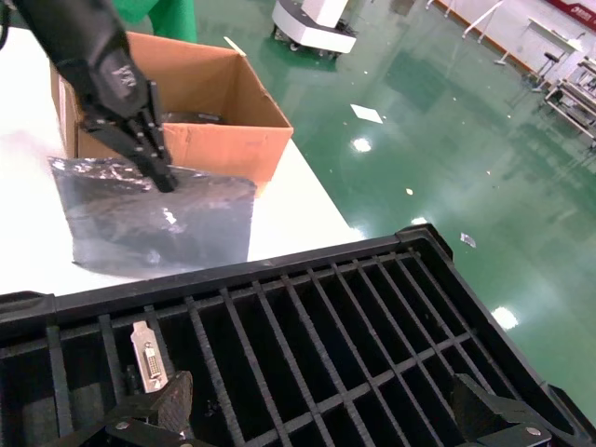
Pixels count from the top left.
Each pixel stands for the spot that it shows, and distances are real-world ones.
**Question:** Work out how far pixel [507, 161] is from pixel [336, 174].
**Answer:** 2239 mm.

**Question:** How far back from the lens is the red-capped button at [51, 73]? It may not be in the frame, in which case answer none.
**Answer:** none

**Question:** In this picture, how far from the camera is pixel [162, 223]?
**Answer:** 451 mm.

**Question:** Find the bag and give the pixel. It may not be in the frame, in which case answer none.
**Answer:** [159, 224]

